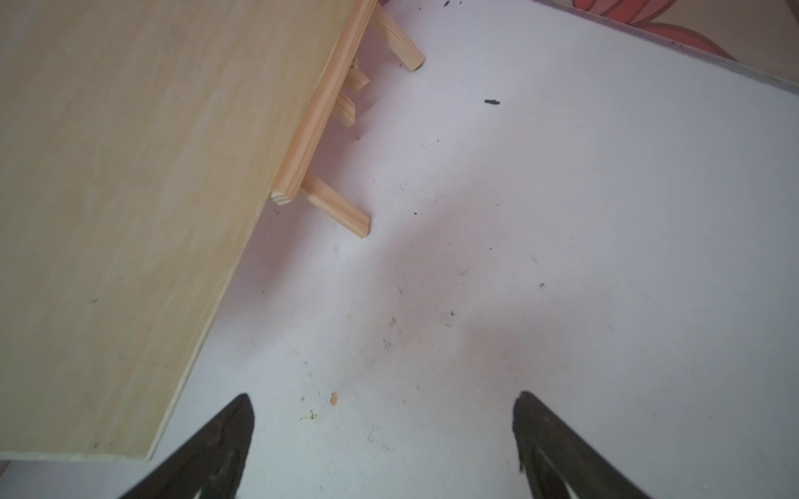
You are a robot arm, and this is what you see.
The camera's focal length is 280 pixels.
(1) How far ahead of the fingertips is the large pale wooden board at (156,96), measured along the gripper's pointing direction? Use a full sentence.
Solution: The large pale wooden board at (156,96) lies ahead of the gripper tips, along the gripper axis, by 9.5 cm.
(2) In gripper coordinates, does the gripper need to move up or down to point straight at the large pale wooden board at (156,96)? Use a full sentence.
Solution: To aim directly at the large pale wooden board at (156,96), the end effector must shift, in its own frame, up.
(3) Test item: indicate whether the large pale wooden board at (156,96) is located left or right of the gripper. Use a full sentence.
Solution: Aligning the TCP with the large pale wooden board at (156,96) requires a shift to the left.
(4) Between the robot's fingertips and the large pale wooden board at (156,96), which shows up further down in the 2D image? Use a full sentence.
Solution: In the 2D image, the robot's fingertips appear further down.
